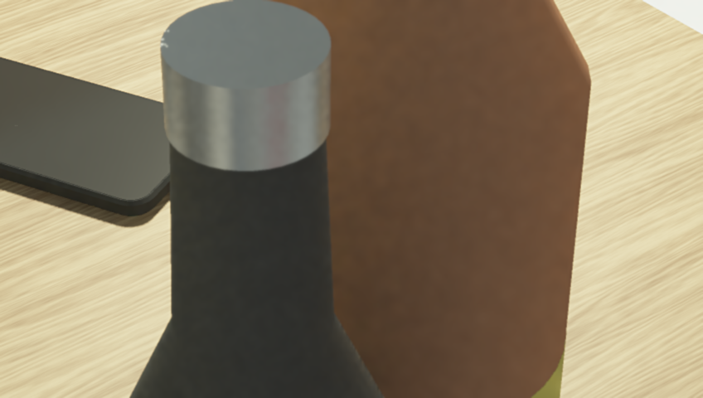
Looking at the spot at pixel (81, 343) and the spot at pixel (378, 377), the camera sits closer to the spot at pixel (378, 377).
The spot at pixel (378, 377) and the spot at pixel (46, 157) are 39.1 cm apart.
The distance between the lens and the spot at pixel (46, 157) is 81.2 cm.
